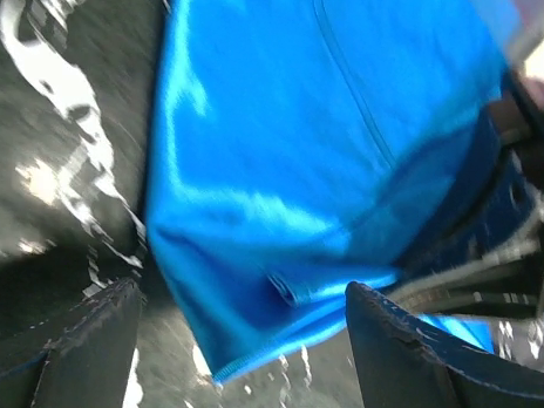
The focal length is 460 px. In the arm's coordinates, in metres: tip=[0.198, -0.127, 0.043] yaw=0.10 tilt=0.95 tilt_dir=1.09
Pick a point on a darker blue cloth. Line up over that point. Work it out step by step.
Darker blue cloth: at (326, 81)
Where the gripper would land: (208, 278)
Gap right in the picture ~ 0.066 m
Gap up in the picture ~ 0.080 m
Picture right, in the arm's axes = (cos(yaw), sin(yaw)) = (cos(0.10), sin(0.10)) = (0.995, 0.100)
Picture up, in the arm's axes = (-sin(yaw), cos(yaw)) = (-0.100, 0.995)
Move = gap right * picture right + gap up * picture up = 0.066 * (0.995, 0.100) + 0.080 * (-0.100, 0.995) = (0.058, 0.086) m
Goal = tip + move = (0.198, -0.127) + (0.058, 0.086) = (0.256, -0.041) m
Length of the move = sqrt(0.058**2 + 0.086**2) = 0.104 m
Lined up to begin with (within 0.02 m)? 0.104 >= 0.02, so no
